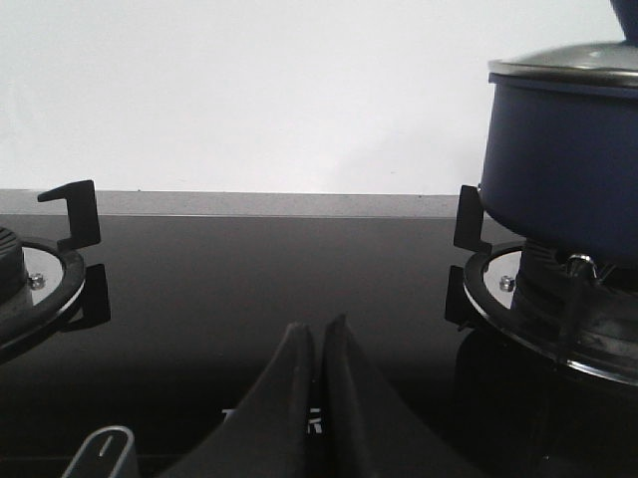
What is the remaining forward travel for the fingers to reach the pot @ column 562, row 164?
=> 5.7in.
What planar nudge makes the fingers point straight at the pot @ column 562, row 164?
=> Right: 4.9in, then up: 0.4in.
